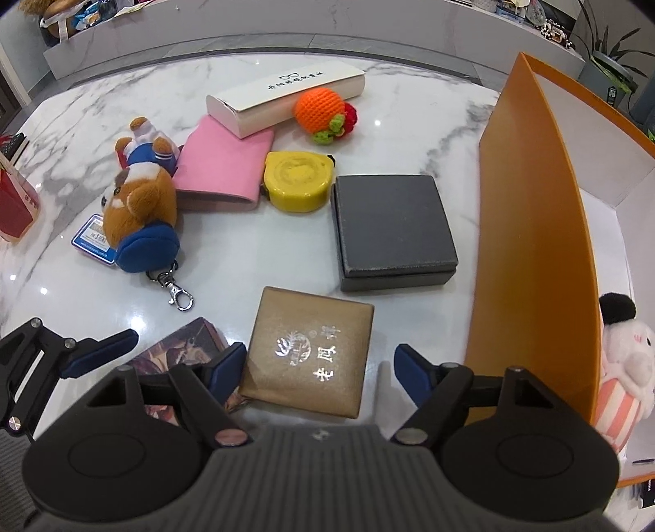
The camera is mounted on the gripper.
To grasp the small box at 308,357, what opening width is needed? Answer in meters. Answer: 0.057 m
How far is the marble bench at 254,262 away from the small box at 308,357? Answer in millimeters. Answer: 93 mm
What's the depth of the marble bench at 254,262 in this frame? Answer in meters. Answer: 0.208 m
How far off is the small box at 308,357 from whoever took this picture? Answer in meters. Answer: 0.138 m
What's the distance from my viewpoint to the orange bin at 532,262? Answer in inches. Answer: 5.0 in
